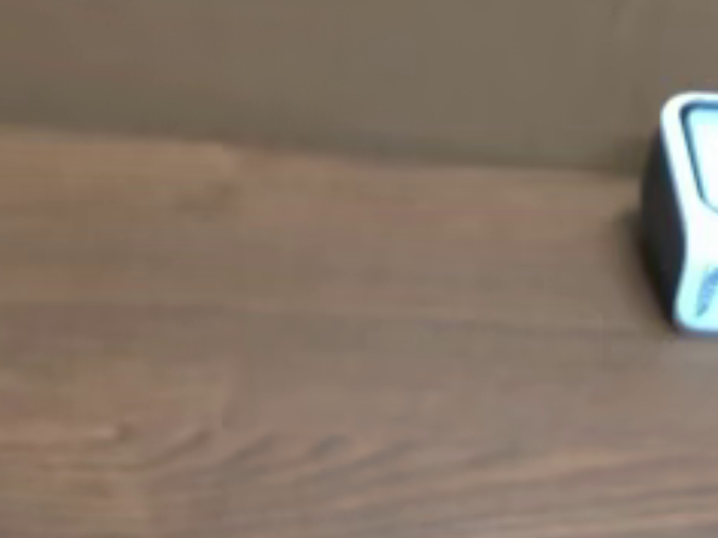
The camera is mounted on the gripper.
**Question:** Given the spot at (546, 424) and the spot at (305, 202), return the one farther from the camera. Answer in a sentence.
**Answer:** Checking the spot at (546, 424) against the spot at (305, 202), the farther from the camera turns out to be the spot at (305, 202).

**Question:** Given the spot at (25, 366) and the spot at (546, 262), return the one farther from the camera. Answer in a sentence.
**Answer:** Checking the spot at (25, 366) against the spot at (546, 262), the farther from the camera turns out to be the spot at (546, 262).

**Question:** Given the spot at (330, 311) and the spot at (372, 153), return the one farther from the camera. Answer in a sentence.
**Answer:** Checking the spot at (330, 311) against the spot at (372, 153), the farther from the camera turns out to be the spot at (372, 153).

